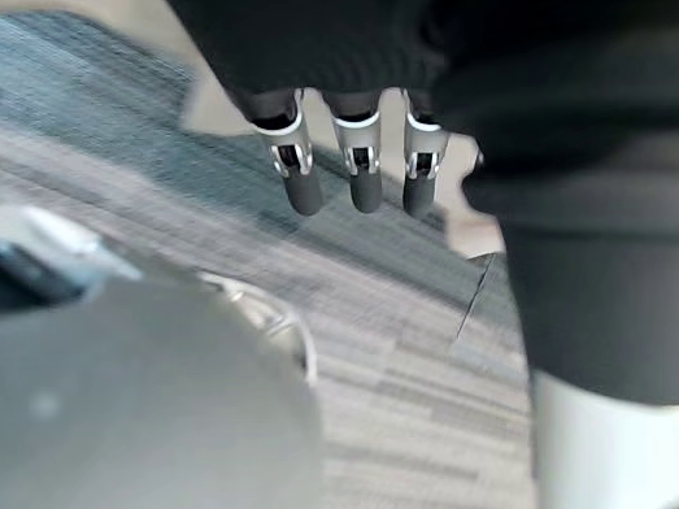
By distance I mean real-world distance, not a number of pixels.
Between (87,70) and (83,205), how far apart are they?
0.556 ft

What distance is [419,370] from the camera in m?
0.766

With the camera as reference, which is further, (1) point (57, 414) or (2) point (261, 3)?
(1) point (57, 414)

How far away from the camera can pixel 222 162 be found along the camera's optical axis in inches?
23.14

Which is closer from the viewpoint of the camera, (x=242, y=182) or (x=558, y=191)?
(x=558, y=191)

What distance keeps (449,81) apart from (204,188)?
1.881 feet

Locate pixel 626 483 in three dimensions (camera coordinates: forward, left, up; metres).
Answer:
(0.059, -0.047, -0.037)

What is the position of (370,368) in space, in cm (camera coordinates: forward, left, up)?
(73.2, -6.0, -21.4)

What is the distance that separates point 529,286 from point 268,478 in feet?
0.464

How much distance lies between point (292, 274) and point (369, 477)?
46.0cm

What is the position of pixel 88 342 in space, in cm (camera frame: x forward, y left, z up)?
(14.2, 8.6, -3.0)

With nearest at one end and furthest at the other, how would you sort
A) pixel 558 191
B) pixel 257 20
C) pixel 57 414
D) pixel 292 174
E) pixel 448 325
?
pixel 558 191, pixel 257 20, pixel 57 414, pixel 292 174, pixel 448 325

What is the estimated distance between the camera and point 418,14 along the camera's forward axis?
0.198ft

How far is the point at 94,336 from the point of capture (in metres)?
0.145

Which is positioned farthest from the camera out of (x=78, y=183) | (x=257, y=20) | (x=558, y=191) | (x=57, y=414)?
(x=78, y=183)

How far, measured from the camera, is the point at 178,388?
0.486 feet

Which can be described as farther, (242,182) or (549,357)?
(242,182)

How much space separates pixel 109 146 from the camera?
54.8 cm

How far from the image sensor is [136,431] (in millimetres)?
131

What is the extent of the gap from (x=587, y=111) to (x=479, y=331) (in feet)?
2.639

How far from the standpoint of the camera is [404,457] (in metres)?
0.802

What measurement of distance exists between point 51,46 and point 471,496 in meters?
1.112

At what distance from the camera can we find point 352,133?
0.147 metres
